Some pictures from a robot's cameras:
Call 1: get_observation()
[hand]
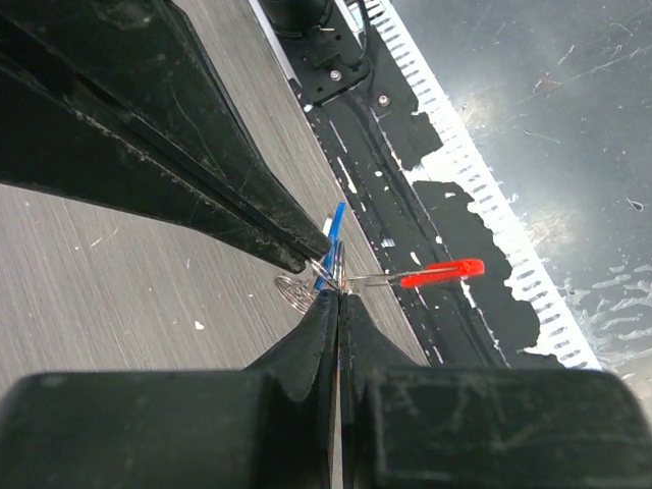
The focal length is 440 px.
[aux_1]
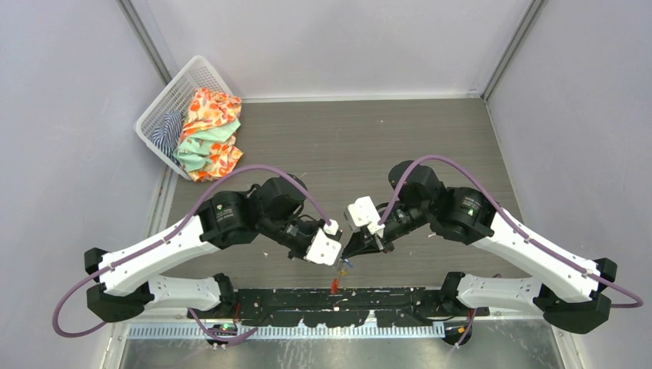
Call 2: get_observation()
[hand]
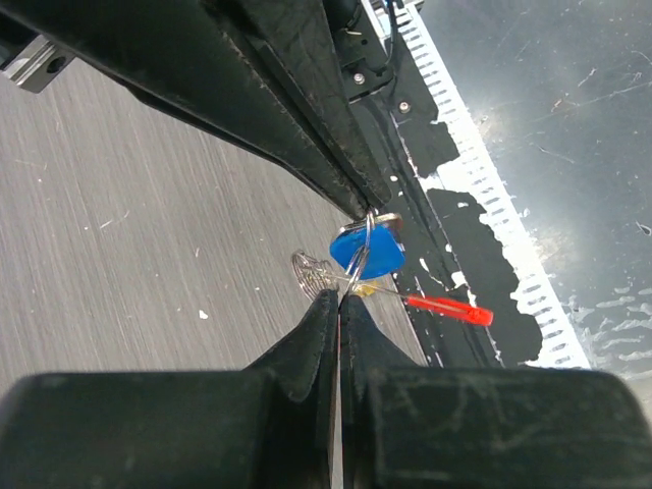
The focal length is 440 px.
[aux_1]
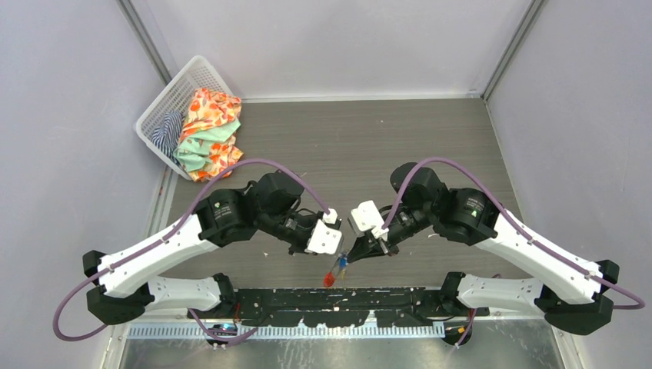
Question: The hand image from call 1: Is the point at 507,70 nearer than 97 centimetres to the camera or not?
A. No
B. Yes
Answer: B. Yes

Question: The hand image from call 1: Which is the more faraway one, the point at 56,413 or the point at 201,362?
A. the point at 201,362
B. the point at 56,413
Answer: A. the point at 201,362

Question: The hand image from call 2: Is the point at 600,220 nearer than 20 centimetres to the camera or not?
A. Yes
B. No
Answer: B. No

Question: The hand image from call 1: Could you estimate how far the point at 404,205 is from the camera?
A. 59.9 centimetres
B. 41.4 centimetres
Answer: B. 41.4 centimetres

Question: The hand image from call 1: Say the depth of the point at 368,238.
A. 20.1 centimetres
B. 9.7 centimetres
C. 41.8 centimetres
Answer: C. 41.8 centimetres

